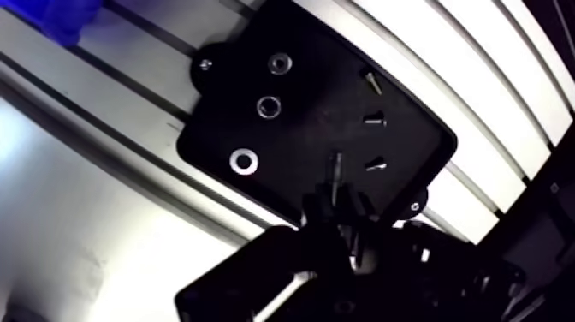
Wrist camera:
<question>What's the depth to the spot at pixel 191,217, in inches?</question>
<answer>11.9in</answer>
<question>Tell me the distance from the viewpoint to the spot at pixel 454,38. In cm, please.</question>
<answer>23.4cm</answer>
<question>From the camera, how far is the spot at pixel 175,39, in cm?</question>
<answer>24.2cm</answer>
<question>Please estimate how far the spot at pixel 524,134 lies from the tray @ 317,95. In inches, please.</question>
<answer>8.9in</answer>
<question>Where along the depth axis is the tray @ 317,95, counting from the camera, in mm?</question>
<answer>252mm</answer>
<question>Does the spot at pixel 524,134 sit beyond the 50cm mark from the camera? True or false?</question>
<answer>false</answer>
